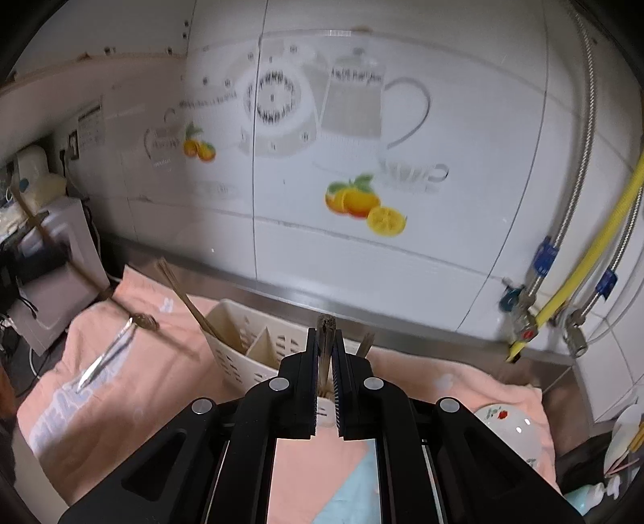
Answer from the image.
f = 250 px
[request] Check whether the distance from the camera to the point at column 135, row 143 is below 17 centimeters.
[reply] no
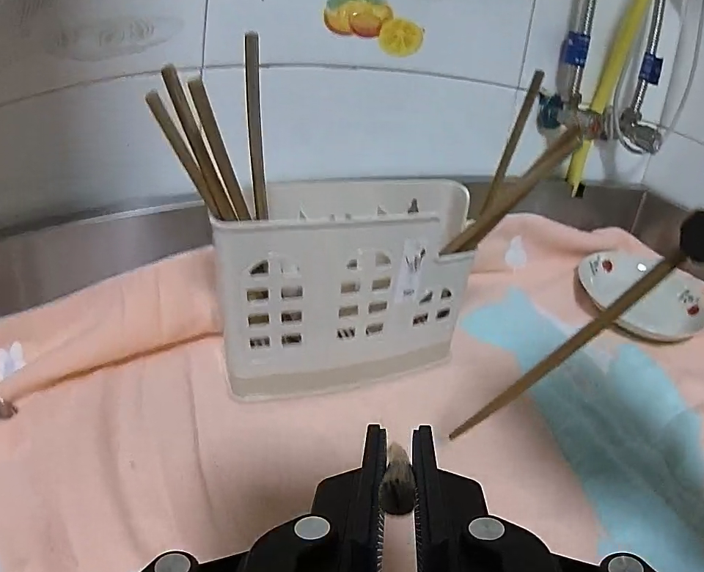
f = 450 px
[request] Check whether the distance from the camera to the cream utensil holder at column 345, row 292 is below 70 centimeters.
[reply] yes
